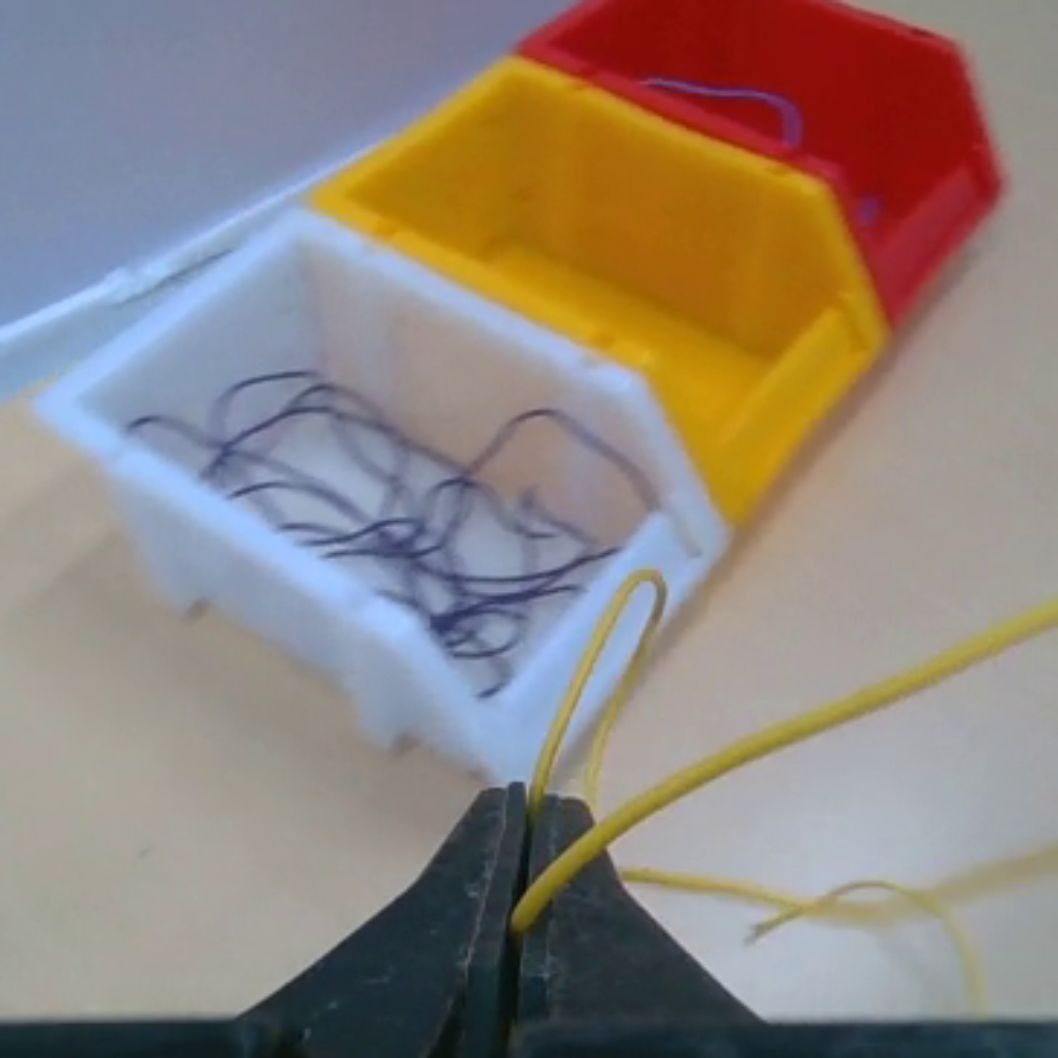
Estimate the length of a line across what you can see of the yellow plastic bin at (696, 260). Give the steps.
Real size ≈ 18.2 cm
Edges: (448, 102), (836, 399)
Size in the image = √((836 - 448)² + (399 - 102)²) = 489 px
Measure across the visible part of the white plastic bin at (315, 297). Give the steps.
Real size ≈ 12.7 cm
Edges: (270, 637), (496, 306)
Size in the image = √((496 - 270)² + (637 - 306)²) = 401 px
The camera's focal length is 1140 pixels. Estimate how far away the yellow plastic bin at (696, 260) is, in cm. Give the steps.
Distance = focal length · real size / size in the image = 1140 · 18.2 / 489 = 42.4 cm
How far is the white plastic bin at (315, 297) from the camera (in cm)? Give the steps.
Distance = focal length · real size / size in the image = 1140 · 12.7 / 401 = 36.1 cm
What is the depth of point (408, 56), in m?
0.52
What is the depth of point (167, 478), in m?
0.32
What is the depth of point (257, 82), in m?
0.47
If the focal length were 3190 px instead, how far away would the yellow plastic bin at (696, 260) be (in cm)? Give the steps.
Distance = focal length · real size / size in the image = 3190 · 18.2 / 489 = 118.7 cm
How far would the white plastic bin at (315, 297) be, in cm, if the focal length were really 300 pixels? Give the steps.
Distance = focal length · real size / size in the image = 300 · 12.7 / 401 = 9.5 cm
